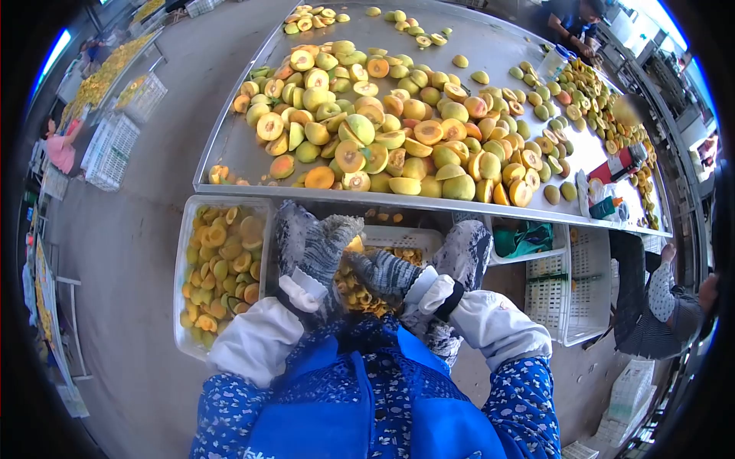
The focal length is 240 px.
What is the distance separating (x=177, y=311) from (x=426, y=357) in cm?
81.7

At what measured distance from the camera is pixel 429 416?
15.0cm

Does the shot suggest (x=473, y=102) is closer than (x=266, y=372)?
No

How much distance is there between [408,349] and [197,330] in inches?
31.54

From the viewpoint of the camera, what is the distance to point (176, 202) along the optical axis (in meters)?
1.09

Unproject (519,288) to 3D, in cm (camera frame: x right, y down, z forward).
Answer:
(65.4, 30.1, 85.7)

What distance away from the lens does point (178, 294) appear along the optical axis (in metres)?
0.58

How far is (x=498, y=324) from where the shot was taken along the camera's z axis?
27.7 cm

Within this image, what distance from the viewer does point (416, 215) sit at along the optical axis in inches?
36.15

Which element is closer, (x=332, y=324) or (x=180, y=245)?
(x=332, y=324)

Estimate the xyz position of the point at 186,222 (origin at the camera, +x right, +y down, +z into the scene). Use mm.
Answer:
(-656, 7, 647)

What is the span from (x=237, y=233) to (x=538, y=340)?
2.536ft

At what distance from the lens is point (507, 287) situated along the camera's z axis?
862 mm

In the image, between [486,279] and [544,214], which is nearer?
[544,214]

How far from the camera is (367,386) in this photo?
19.5 centimetres

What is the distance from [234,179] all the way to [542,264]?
3.695 feet

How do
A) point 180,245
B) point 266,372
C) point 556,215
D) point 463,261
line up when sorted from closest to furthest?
point 266,372, point 463,261, point 556,215, point 180,245

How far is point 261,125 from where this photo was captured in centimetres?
48.3

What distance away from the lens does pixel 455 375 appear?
745mm

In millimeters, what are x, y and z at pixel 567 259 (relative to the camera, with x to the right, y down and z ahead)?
(687, 137, 602)

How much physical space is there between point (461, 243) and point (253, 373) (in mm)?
409

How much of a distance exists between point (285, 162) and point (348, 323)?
38.4cm

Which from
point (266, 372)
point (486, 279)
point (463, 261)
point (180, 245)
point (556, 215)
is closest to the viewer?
point (266, 372)
